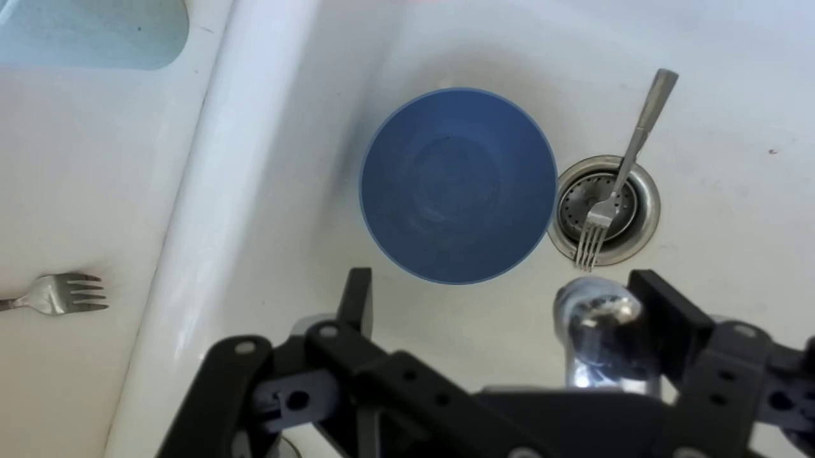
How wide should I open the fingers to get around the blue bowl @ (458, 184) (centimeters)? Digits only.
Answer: 17.1
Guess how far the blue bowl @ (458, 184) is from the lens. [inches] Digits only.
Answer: 18.3
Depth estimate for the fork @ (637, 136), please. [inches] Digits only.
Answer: 17.8
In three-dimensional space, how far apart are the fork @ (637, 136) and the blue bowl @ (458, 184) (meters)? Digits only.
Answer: 0.178
